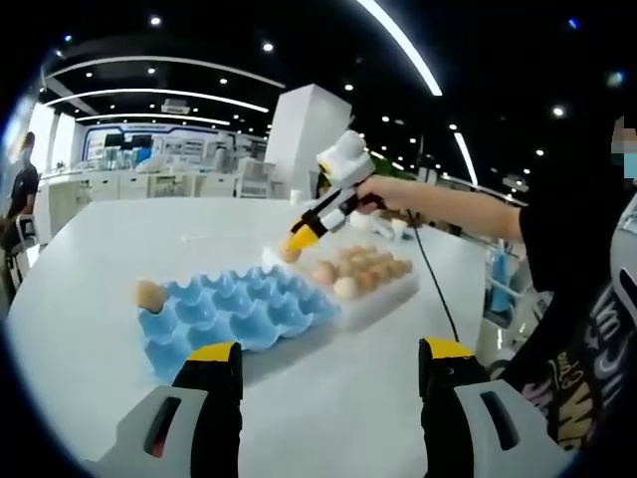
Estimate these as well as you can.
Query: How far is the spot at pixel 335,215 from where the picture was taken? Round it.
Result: 31 cm
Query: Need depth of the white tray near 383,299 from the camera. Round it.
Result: 34 cm
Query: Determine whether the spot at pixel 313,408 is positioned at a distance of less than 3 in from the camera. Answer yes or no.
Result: no
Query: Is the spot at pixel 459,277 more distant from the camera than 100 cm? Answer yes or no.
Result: no
